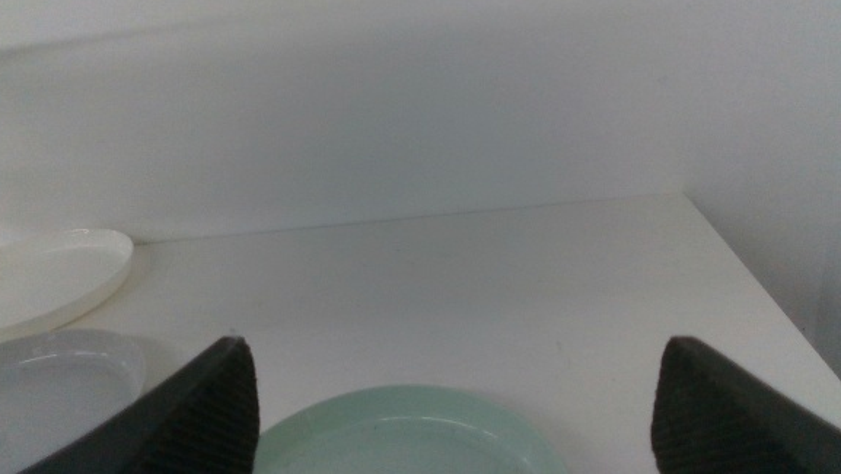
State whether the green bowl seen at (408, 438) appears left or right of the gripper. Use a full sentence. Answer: With the gripper as reference, the green bowl seen at (408, 438) sits to the left.
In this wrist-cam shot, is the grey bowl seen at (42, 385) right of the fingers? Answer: Nope.
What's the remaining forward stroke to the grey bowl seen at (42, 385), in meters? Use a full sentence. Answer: The approach-axis offset between the TCP and the grey bowl seen at (42, 385) is 0.292 meters.
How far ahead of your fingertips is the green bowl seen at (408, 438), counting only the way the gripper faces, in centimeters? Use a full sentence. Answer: To be level with the green bowl seen at (408, 438), the gripper must still advance 20.9 centimeters.
